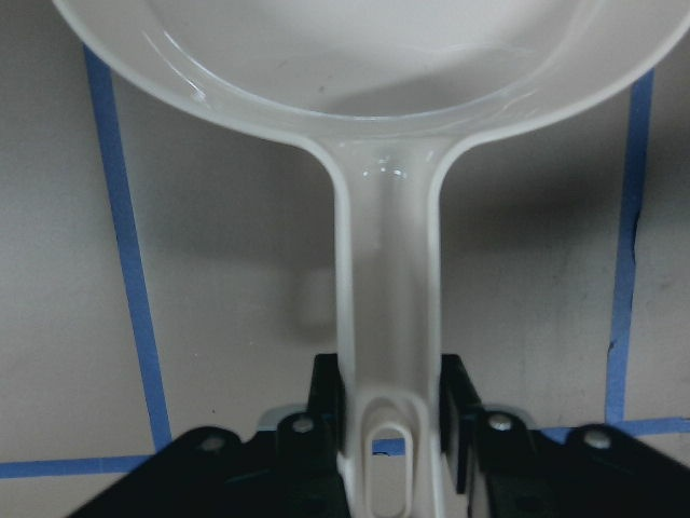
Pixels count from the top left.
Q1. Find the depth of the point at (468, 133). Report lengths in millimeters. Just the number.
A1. 155

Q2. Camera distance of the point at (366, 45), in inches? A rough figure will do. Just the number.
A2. 8

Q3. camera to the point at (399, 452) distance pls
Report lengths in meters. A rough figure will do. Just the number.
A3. 0.26

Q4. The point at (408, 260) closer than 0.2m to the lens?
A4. Yes

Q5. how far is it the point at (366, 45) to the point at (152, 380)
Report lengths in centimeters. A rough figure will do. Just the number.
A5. 19

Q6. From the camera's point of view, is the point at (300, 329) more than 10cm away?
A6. Yes

